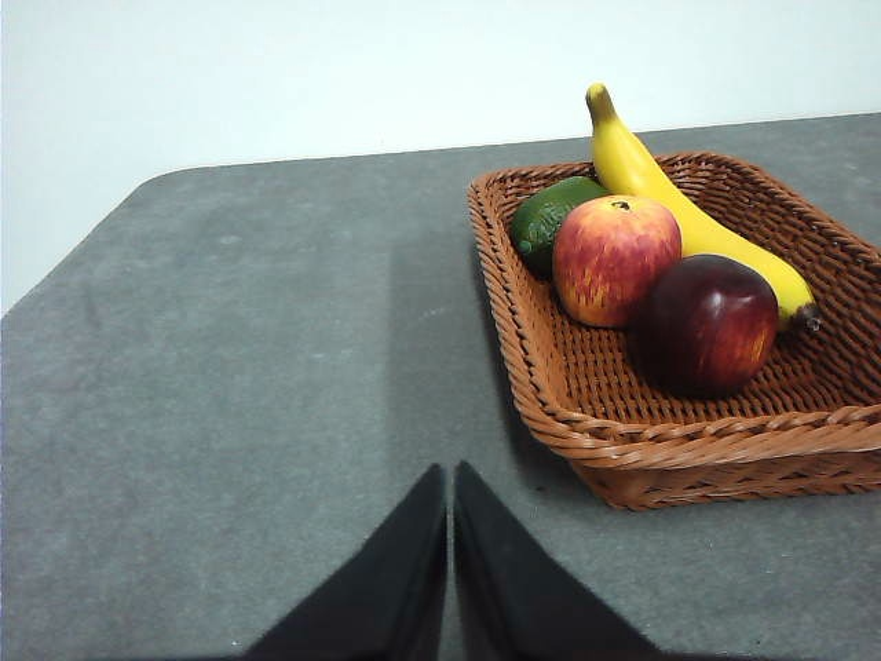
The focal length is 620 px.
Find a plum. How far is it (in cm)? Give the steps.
Position in the image: (706, 324)
Endpoints: (660, 385), (752, 270)
Size in the image = sqrt((752 - 660)^2 + (385 - 270)^2) = 147 px
True size: about 6.6 cm
Depth = focal length * true size / size in the image = 620 * 6.6 / 147 = 27.8 cm
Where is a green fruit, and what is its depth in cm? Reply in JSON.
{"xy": [548, 214], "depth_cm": 38.7}
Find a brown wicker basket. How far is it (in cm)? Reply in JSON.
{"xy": [647, 449], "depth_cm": 20.8}
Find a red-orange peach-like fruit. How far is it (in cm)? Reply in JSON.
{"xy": [613, 259], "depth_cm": 32.2}
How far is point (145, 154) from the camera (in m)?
0.68
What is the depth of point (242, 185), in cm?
64.8
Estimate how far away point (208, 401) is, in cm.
33.9
